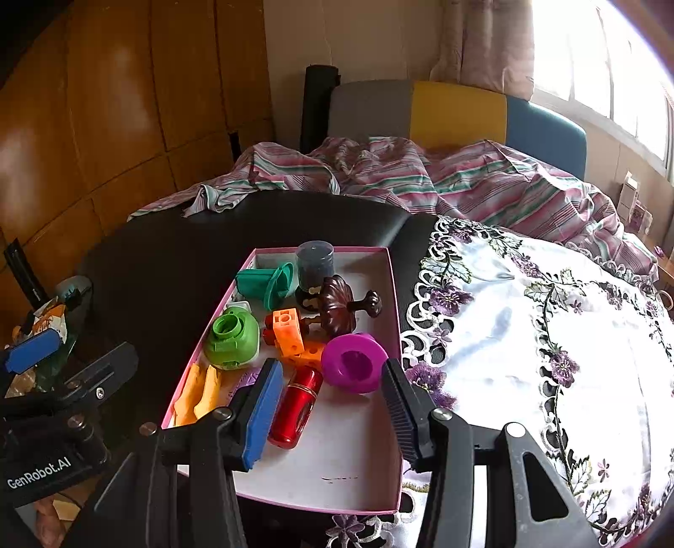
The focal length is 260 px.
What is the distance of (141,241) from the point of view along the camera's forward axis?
0.524 meters

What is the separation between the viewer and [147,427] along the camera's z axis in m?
0.061

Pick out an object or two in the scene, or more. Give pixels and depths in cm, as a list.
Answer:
- magenta cup [354, 362]: 21.0 cm
- pink-rimmed tray [391, 295]: 27.8 cm

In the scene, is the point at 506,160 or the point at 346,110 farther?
the point at 346,110

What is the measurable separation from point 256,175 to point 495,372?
73.1 centimetres

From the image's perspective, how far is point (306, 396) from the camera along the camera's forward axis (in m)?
0.194

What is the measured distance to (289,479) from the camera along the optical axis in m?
0.159

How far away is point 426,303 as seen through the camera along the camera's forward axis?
0.299 meters

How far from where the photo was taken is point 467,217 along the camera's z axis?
0.609 metres

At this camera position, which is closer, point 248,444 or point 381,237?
point 248,444

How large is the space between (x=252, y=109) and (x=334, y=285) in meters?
1.429

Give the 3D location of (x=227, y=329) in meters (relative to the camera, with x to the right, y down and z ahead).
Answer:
(-0.104, 0.034, 0.244)

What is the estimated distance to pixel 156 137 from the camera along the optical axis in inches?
28.98

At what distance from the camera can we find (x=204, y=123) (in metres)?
0.911

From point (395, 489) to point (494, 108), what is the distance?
3.682 ft

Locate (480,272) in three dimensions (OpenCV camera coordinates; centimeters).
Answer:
(22.4, -3.3, 34.2)

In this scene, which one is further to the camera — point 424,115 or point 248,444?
point 424,115

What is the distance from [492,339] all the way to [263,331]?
0.254m
